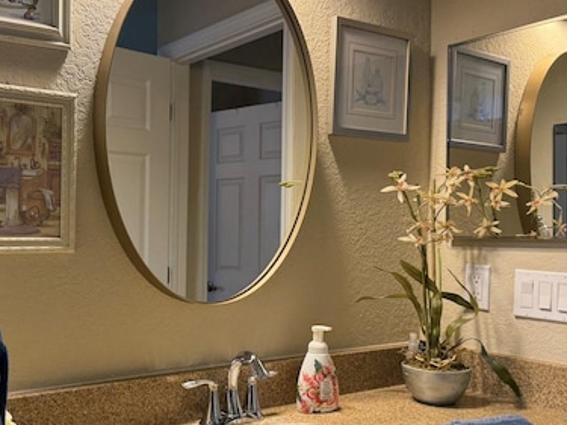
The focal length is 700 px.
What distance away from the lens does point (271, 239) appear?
1621 mm

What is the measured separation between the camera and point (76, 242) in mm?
1313

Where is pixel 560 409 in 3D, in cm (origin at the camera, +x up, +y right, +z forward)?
(-44, 62, 165)

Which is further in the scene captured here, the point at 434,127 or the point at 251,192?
the point at 434,127

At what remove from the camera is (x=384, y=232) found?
1857 millimetres

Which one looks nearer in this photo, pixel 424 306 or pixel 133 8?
pixel 133 8

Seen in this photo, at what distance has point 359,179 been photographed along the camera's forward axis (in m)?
1.80

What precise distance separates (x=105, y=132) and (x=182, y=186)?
213 mm

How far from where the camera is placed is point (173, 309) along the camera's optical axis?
1.45 meters

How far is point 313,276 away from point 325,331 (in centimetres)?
16

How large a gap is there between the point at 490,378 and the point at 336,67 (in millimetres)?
849

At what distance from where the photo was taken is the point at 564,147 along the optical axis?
65.7 inches

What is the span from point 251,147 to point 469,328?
76 cm

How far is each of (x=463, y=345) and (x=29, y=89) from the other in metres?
1.25

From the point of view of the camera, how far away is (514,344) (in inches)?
69.2

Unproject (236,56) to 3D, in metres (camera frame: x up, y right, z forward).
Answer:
(0.35, -0.11, 1.58)

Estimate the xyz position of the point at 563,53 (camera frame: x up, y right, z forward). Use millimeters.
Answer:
(358, 628, 1675)

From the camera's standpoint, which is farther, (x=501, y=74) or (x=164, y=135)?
(x=501, y=74)

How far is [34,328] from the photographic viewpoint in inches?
49.2

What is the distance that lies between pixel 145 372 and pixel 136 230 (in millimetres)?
293

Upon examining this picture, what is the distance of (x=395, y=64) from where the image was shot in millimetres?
1867
